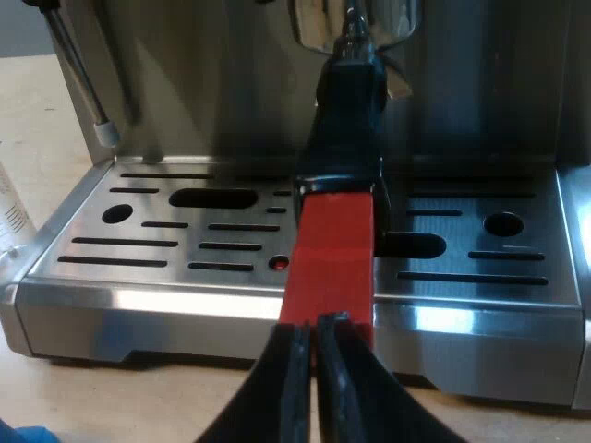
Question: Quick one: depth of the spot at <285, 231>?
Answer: About 0.310 metres.

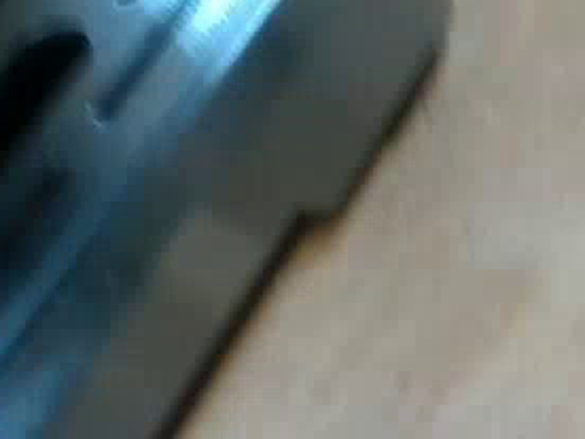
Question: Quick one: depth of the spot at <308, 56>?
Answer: About 0.284 metres.

